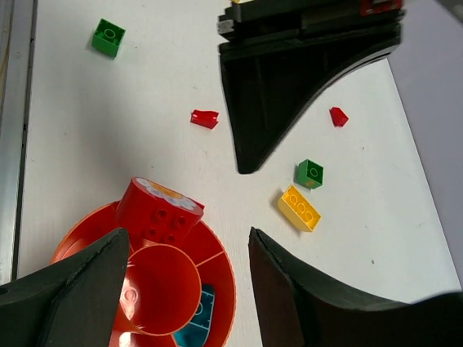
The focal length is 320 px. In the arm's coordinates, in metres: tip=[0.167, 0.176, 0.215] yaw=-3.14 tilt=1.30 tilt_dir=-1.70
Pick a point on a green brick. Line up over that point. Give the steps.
Green brick: pixel (108, 36)
Where the gripper would land: (105, 285)
Offset right in the image ≈ -0.039 m
Offset up in the image ≈ 0.289 m
Image right, in the arm's axes = (cos(yaw), sin(yaw)) = (cos(-3.14), sin(-3.14)) = (-1.000, -0.002)
Image up, in the arm's axes = (-sin(yaw), cos(yaw)) = (0.002, -1.000)
Move = offset right · image right + offset up · image up = -0.039 · (-1.000, -0.002) + 0.289 · (0.002, -1.000) = (0.040, -0.289) m
Goal = tip + move = (0.167, 0.176) + (0.040, -0.289) = (0.207, -0.113) m
Length of the move = √(0.040² + (-0.289)²) = 0.292 m
Lined up to begin with (within 0.02 m)? 0.292 ≥ 0.02, so no
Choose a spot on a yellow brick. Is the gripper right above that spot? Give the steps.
Yellow brick: pixel (293, 204)
Where the gripper would land: (105, 285)
Offset right in the image ≈ 0.228 m
Offset up in the image ≈ 0.117 m
Image right, in the arm's axes = (cos(yaw), sin(yaw)) = (cos(-3.14), sin(-3.14)) = (-1.000, -0.002)
Image up, in the arm's axes = (-sin(yaw), cos(yaw)) = (0.002, -1.000)
Move = offset right · image right + offset up · image up = 0.228 · (-1.000, -0.002) + 0.117 · (0.002, -1.000) = (-0.228, -0.117) m
Goal = tip + move = (0.167, 0.176) + (-0.228, -0.117) = (-0.061, 0.059) m
Length of the move = √((-0.228)² + (-0.117)²) = 0.256 m
Lined up (within 0.02 m)? 0.256 ≥ 0.02, so no
